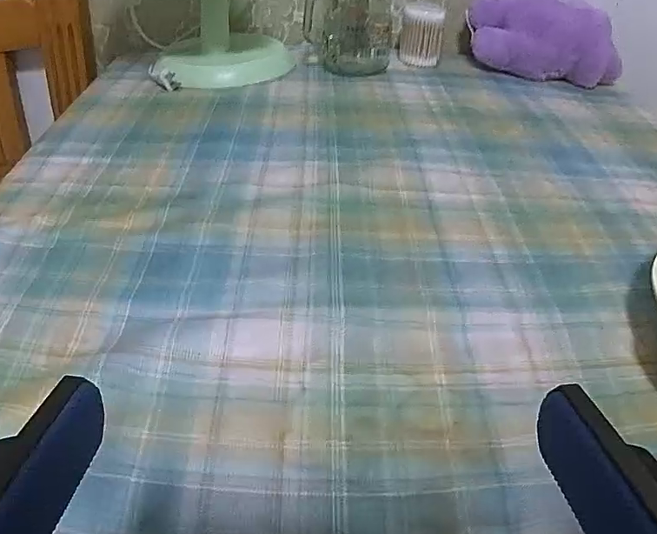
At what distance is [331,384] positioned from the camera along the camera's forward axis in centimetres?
25.8

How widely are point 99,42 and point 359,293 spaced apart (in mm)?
618

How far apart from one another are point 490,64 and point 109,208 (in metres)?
0.52

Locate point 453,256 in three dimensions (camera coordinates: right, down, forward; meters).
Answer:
(0.081, -0.006, 0.342)

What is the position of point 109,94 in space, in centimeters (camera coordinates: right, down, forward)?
(-24.4, -18.9, 53.8)

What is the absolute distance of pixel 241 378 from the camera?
0.26 m

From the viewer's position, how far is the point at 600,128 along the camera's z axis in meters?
0.53

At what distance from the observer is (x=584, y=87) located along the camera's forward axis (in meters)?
0.64

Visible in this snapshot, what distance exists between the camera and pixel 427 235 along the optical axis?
35.8 centimetres

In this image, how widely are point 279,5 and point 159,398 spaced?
0.60 m

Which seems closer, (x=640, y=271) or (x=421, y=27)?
(x=640, y=271)

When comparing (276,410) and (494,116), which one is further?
(494,116)

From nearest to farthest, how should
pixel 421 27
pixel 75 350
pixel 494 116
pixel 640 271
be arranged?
pixel 75 350, pixel 640 271, pixel 494 116, pixel 421 27

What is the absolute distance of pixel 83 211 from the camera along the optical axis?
360 mm

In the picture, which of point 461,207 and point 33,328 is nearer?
point 33,328

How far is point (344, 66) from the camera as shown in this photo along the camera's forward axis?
0.59 metres

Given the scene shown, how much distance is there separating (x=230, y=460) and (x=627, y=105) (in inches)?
25.57

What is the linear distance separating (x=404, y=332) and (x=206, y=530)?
148 millimetres

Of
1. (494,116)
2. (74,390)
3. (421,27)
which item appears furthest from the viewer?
(421,27)

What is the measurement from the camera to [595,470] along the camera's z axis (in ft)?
0.27

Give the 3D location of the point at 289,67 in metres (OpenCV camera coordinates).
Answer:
(-0.046, -0.237, 0.605)

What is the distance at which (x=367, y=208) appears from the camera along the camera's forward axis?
14.94 inches

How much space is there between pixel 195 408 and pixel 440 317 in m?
0.14
